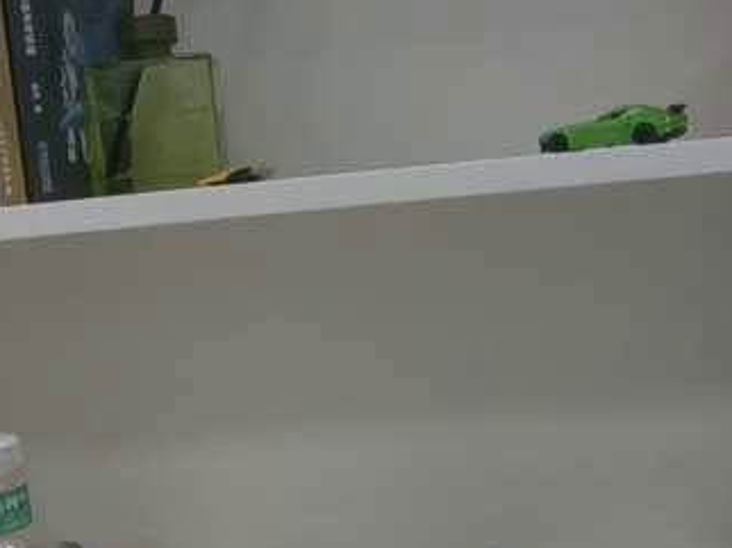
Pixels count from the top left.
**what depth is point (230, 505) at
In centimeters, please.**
About 75.5 centimeters.

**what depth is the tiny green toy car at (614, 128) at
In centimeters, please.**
About 55.7 centimeters.

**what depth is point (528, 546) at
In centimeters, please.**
About 77.9 centimeters.

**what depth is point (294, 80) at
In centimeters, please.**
About 73.0 centimeters.

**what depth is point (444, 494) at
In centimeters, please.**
About 77.0 centimeters.

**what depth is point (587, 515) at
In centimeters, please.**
About 78.2 centimeters.

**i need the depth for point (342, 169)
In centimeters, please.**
About 73.8 centimeters.

